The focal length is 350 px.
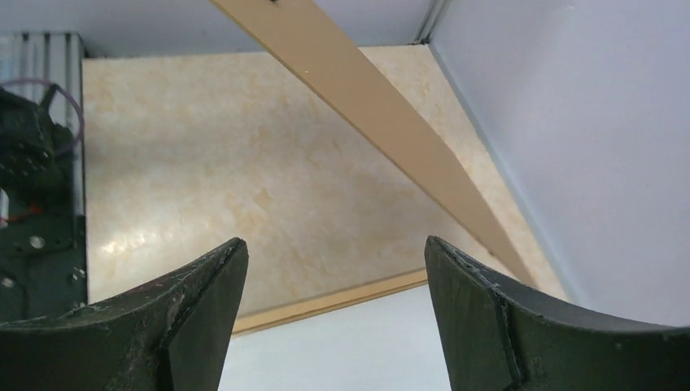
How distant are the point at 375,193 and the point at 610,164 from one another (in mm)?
363

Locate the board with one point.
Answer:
(366, 107)

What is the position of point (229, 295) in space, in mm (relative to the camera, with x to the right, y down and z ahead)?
(-41, 35, 126)

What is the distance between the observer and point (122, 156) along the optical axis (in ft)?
1.757

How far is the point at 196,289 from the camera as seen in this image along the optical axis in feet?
0.319

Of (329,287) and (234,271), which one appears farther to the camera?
(329,287)

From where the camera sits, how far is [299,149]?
614 millimetres

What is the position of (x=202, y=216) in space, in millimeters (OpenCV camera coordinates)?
(-213, 27, 521)

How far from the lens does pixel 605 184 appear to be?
54.0cm

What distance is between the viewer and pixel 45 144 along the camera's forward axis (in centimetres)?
40.1

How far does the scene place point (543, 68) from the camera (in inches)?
23.79

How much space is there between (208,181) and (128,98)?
0.680 feet

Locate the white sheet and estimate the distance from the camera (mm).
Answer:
[325,358], 470 mm

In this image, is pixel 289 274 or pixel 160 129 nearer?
pixel 289 274

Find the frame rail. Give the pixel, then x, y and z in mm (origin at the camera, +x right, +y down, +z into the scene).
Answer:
(342, 300), at (-4, 147, 503)

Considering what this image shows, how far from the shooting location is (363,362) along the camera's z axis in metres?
0.478

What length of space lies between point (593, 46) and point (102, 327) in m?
0.672

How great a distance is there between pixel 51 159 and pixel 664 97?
77.1 cm

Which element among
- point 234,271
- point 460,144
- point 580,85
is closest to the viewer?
point 234,271

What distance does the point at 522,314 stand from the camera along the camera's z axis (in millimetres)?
73
